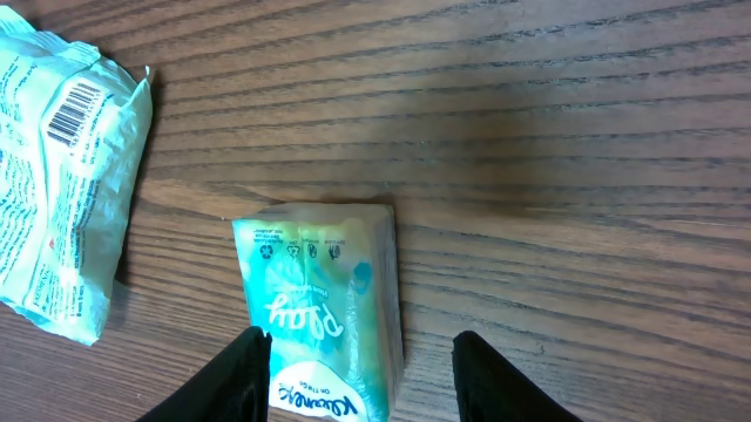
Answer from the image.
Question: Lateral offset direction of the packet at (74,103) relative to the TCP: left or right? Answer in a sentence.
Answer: Aligning the TCP with the packet at (74,103) requires a shift to the left.

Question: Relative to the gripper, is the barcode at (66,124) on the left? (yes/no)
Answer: Yes

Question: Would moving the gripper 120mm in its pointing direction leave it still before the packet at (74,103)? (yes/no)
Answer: No

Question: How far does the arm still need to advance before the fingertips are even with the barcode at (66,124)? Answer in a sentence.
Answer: The barcode at (66,124) lies ahead of the gripper tips, along the gripper axis, by 2.6in.

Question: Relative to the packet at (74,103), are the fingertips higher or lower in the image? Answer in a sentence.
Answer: The fingertips are lower in the image.

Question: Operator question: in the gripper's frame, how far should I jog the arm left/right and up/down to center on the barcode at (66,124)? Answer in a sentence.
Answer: To line the gripper up with the barcode at (66,124) in its own frame, it should move 4.4in left and 1.7in up.

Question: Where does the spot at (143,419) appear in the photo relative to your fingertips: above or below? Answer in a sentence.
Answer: In the photo, the spot at (143,419) is below the fingertips.

